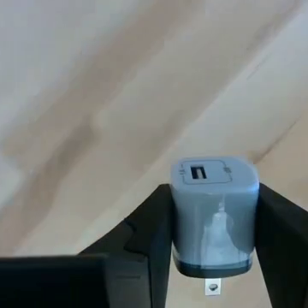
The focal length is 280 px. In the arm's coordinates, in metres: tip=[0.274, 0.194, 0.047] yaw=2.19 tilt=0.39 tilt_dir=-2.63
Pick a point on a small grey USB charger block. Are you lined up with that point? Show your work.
Small grey USB charger block: at (214, 217)
Spot straight below the gripper: (217, 198)
Error right in the picture: about -0.004 m
Error up in the picture: about -0.003 m
Picture right, in the arm's axes = (cos(yaw), sin(yaw)) = (cos(2.19), sin(2.19)) = (-0.580, 0.814)
Picture up, in the arm's axes = (-sin(yaw), cos(yaw)) = (-0.814, -0.580)
Move = error right * picture right + error up * picture up = -0.004 * (-0.580, 0.814) + (-0.003) * (-0.814, -0.580) = (0.005, -0.002) m
New position = tip + move = (0.274, 0.194) + (0.005, -0.002) = (0.279, 0.192) m
Length of the move = sqrt(0.005^2 + (-0.002)^2) = 0.005 m
Lined up (within 0.02 m)? 0.005 < 0.02, so yes
